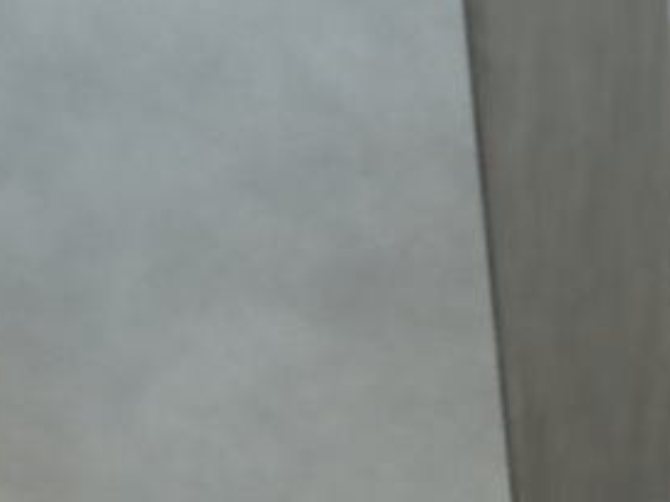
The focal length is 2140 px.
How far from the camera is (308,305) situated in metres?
0.560

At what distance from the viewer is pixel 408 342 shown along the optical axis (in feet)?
1.833

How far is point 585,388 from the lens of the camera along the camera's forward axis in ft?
2.229

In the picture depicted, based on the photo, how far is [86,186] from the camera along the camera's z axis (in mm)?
558

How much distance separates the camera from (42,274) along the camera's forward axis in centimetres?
57.6

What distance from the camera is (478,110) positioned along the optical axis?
525 millimetres

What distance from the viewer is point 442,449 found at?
57.4cm

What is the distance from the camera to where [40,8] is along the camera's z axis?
0.533 meters

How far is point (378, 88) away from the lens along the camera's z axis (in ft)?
1.710
